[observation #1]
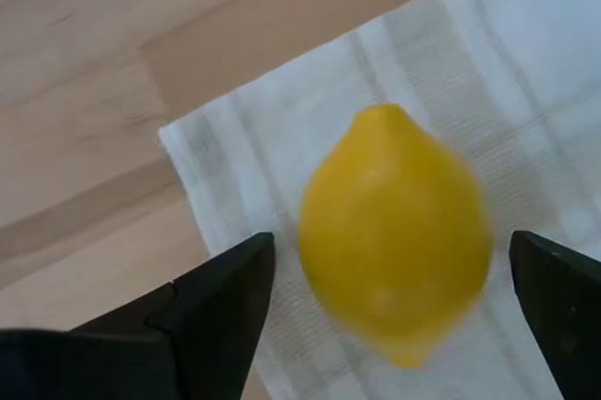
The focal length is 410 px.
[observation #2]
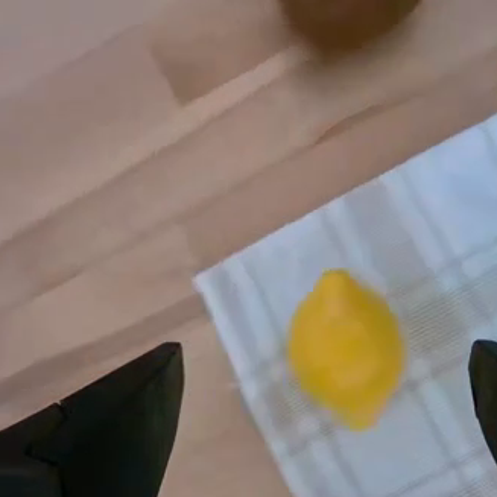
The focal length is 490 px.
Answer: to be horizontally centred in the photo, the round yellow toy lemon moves left.
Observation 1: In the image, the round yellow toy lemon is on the right.
